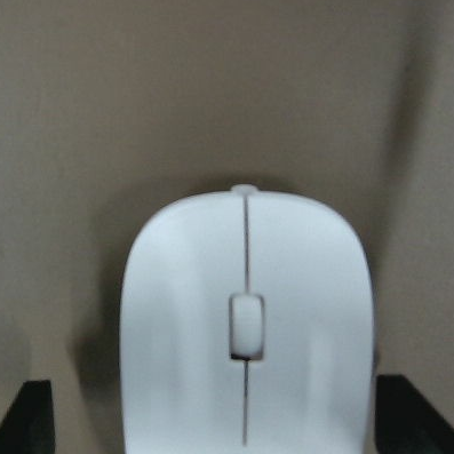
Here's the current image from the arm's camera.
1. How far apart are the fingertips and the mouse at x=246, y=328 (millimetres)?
About 53mm
